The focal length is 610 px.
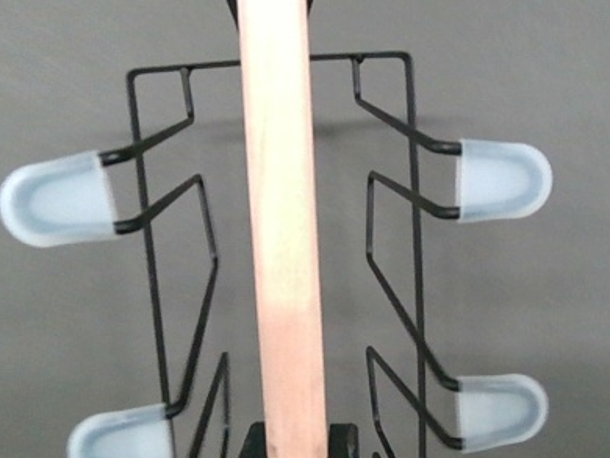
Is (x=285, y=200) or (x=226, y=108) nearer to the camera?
(x=285, y=200)

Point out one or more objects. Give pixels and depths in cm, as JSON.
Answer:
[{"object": "pale wooden rod", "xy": [280, 219], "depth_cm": 12.1}]

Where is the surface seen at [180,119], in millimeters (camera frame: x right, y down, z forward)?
(-74, -65, 373)

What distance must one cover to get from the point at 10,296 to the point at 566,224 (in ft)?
1.14

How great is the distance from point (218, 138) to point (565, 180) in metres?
0.22

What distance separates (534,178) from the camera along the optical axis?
0.14m

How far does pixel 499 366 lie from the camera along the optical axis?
0.38m

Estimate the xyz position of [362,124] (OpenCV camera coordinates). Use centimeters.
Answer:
(3.5, -6.4, 37.4)

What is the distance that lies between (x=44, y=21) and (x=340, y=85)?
0.585ft

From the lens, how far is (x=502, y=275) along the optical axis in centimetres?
37.7

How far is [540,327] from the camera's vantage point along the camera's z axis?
378mm

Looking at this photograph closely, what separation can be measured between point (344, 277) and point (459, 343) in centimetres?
8.4

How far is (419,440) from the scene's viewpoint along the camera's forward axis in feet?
1.25

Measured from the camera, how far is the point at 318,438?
129 millimetres

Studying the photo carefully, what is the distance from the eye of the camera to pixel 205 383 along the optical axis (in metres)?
0.38

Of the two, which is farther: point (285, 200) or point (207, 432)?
point (207, 432)

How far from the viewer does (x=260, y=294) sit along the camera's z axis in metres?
0.13
